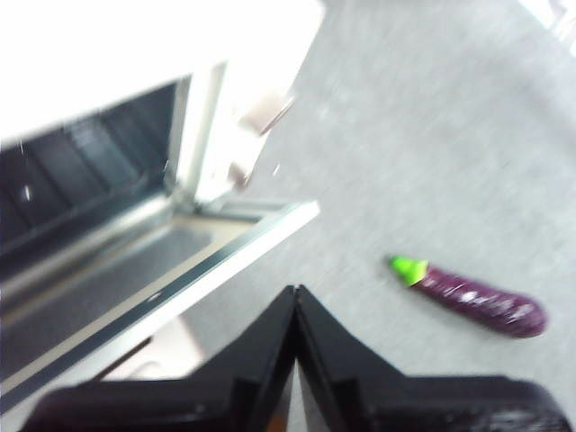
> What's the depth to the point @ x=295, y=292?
The point @ x=295, y=292 appears at a camera distance of 0.123 m.
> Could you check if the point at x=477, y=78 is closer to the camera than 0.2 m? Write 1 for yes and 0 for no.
0
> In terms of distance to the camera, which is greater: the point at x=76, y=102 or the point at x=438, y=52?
Between the point at x=438, y=52 and the point at x=76, y=102, the one that lies farther from the camera is the point at x=438, y=52.
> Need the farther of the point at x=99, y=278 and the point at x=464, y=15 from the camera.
Seen from the camera, of the point at x=99, y=278 and the point at x=464, y=15 the further one is the point at x=464, y=15.
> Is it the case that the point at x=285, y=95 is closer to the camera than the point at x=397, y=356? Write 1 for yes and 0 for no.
1
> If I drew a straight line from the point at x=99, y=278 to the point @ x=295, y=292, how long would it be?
From the point at x=99, y=278 to the point @ x=295, y=292 it is 0.222 m.
